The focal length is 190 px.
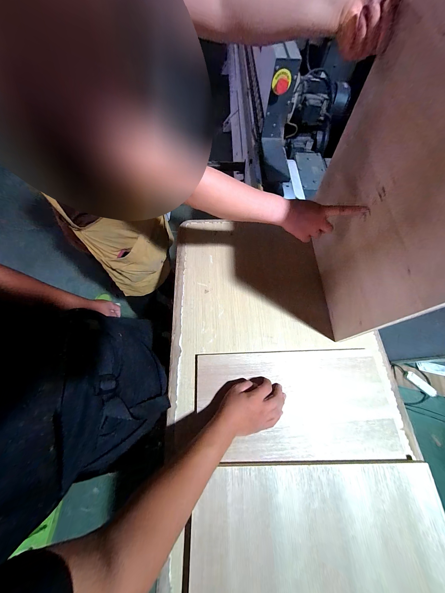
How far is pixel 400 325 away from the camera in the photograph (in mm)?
1099

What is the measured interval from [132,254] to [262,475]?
0.68 m

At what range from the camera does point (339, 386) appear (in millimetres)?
486

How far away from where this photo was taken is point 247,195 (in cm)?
39.2

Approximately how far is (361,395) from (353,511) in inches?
8.62

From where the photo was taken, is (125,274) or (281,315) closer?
(281,315)

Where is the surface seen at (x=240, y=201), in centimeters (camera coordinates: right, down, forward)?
(3.6, -19.1, 39.0)

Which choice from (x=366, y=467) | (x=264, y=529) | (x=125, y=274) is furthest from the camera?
(x=125, y=274)

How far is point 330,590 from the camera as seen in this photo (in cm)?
35.2

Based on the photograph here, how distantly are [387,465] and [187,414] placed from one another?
44.5 centimetres

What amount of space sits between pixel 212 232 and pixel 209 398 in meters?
0.53

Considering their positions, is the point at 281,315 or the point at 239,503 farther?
the point at 281,315

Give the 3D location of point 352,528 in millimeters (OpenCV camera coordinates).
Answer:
(250, 447, 374)

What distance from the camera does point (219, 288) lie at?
600 mm

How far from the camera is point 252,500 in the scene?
38.2 centimetres

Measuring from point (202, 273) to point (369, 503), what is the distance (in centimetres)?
64.5

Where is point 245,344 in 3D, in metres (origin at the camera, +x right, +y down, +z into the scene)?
(0.062, 0.130, 0.528)

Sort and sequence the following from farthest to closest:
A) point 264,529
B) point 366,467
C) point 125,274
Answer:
1. point 125,274
2. point 366,467
3. point 264,529

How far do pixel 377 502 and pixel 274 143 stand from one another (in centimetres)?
113.8

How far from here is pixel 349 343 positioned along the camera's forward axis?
20.94 inches

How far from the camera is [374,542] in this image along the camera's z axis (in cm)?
36.9

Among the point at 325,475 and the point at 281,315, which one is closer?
the point at 325,475

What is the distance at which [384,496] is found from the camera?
391 mm
